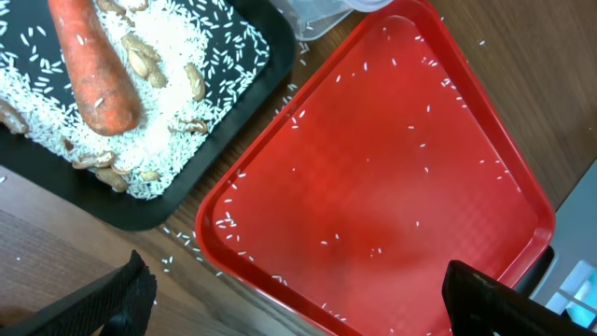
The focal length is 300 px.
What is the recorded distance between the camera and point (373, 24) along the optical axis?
0.267 meters

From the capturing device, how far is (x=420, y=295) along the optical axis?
14.78 inches

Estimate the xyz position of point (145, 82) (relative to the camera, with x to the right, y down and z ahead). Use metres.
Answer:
(-0.110, -0.062, 0.215)

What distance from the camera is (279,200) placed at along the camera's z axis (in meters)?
0.279

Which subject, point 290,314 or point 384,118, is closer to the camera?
point 384,118

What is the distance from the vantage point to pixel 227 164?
0.844ft

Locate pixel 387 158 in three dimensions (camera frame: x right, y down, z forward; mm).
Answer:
(90, -11, 307)

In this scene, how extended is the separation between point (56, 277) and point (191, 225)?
10.9cm

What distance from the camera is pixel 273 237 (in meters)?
0.286

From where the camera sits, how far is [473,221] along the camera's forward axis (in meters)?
0.374

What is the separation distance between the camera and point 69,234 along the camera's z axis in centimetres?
23.3

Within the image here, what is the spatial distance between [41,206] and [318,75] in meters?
0.235

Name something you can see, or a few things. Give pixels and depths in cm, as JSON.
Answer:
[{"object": "black tray", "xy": [140, 219], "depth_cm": 22.3}]

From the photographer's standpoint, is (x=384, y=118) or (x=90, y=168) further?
(x=384, y=118)

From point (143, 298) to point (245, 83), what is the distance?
186mm

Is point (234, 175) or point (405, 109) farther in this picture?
point (405, 109)

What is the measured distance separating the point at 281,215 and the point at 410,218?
6.01 inches

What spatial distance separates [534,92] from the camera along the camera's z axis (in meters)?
0.357
